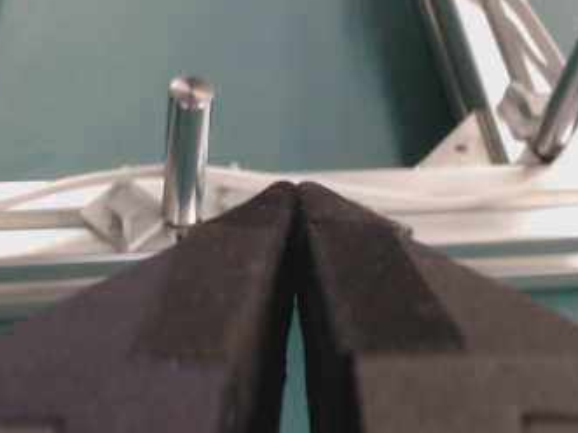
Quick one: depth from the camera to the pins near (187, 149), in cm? 30.5
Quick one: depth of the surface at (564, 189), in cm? 35.9
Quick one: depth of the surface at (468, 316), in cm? 9.5
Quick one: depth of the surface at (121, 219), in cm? 32.7
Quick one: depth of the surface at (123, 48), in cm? 41.5
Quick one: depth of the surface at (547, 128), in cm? 35.7
